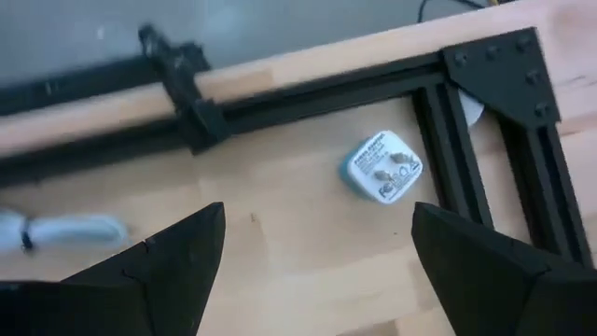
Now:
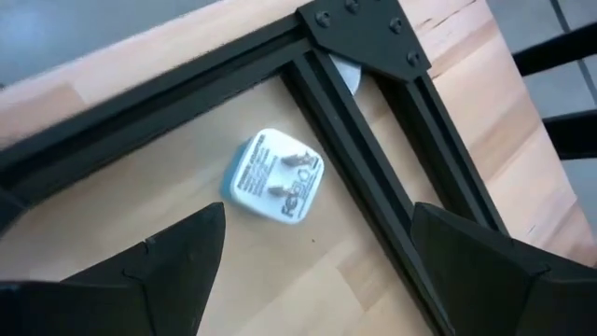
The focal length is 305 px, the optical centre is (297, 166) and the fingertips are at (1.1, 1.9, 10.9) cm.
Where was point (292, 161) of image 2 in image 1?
[398, 158]
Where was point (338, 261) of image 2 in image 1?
[410, 257]
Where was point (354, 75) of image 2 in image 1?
[476, 111]
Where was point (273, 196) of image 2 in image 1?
[376, 178]
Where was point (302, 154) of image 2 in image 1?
[408, 155]
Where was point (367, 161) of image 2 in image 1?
[462, 183]
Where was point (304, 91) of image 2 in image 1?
[426, 113]
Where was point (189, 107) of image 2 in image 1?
[330, 104]
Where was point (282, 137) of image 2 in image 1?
[396, 140]
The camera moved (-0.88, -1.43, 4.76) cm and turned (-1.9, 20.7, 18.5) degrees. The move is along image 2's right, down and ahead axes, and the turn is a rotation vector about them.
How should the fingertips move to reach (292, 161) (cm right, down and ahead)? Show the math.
In image 1: (398, 158)
Lens distortion: small
Without the rotation = (398, 158) rotated by (1.9, -20.7, -18.5) degrees = (277, 136)
Disparity in y = 136 − 161 = -25 px
Pixels from centre = 136 − 166 = -30 px
Depth = (focal length × move down − pixels from centre × move ahead) / disparity = (305 × (-1.43) − (-30) × 4.76) / (-25) = (-436.15 − (-142.8)) / (-25) = -293.35 / (-25) = 11.7 cm
Right of the camera = (x − centre x) × depth / focal length = (292 − 297) × 11.7 / 305 = -0.2 cm
Down from the camera = (y − centre y) × depth / focal length = (161 − 166) × 11.7 / 305 = -0.2 cm
From the fingertips = (right, down, depth) − fingertips = (-0.2, -0.2, 11.7) − (1.1, 1.9, 10.9) = (-1.3, -2.1, 0.8) cm
If I closed now, would that point be between the fingertips? maybe
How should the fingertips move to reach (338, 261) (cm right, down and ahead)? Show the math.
In image 1: (410, 257)
Lens distortion: small
Without the rotation = (410, 257) rotated by (1.9, -20.7, -18.5) degrees = (316, 220)
Disparity in y = 220 − 261 = -41 px
Pixels from centre = 220 − 166 = 54 px
Depth = (focal length × move down − pixels from centre × move ahead) / disparity = (305 × (-1.43) − 54 × 4.76) / (-41) = (-436.15 − 257.04) / (-41) = -693.19 / (-41) = 16.9 cm
Right of the camera = (x − centre x) × depth / focal length = (338 − 297) × 16.9 / 305 = 2.3 cm
Down from the camera = (y − centre y) × depth / focal length = (261 − 166) × 16.9 / 305 = 5.3 cm
From the fingertips = (right, down, depth) − fingertips = (2.3, 5.3, 16.9) − (1.1, 1.9, 10.9) = (1.2, 3.4, 6.0) cm
If I closed now, would that point be between the fingertips? no
